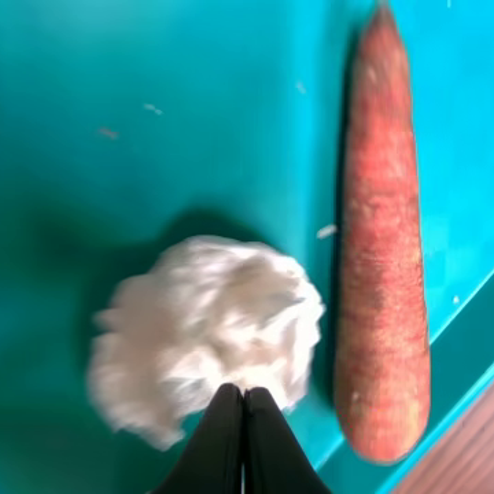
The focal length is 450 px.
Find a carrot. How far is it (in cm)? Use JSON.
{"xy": [382, 364], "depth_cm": 12.0}
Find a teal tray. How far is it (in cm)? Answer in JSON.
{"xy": [155, 139], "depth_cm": 11.1}
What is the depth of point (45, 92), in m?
0.103
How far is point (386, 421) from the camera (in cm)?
12.5
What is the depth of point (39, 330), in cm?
12.1
